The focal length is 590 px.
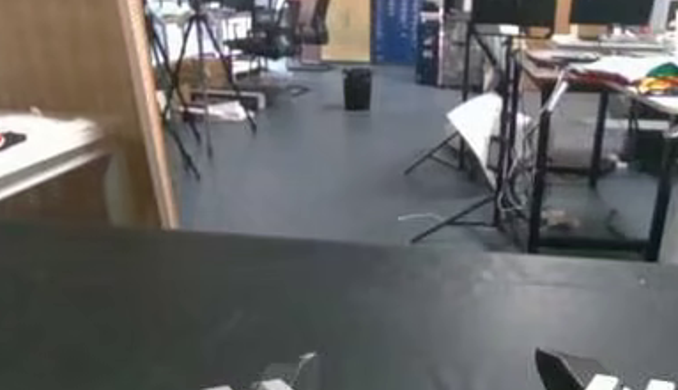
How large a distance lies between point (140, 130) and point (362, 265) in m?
0.73

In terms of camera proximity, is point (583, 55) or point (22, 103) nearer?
point (22, 103)

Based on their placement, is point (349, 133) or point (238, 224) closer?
point (238, 224)

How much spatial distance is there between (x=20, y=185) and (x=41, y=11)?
0.66 metres

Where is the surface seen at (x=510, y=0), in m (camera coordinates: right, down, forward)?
(0.618, -0.693, 2.069)

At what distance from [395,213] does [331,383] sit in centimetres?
251.6

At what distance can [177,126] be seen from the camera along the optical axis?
4606 mm

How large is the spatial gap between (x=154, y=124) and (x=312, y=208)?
6.211ft

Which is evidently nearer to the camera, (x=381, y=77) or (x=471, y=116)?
(x=471, y=116)

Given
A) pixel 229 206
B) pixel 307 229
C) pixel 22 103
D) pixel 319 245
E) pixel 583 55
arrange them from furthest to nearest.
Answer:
pixel 229 206 > pixel 307 229 > pixel 583 55 > pixel 22 103 > pixel 319 245

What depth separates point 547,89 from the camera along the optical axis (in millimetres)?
2134

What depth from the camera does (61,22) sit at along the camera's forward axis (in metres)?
1.52

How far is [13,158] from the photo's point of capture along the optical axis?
102.7cm

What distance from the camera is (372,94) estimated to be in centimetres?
600.1

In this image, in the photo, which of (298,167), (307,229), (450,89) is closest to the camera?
(307,229)

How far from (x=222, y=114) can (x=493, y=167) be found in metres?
2.63

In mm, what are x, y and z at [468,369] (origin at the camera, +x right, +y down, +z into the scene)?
(97, 131, 423)

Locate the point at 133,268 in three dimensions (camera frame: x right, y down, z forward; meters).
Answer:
(-0.203, 0.074, 0.604)

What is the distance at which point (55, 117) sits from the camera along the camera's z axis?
1.23 m

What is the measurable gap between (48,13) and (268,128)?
3.22 meters

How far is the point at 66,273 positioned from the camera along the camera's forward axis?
59.7 cm

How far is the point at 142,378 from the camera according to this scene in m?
0.43

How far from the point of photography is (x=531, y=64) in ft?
7.69
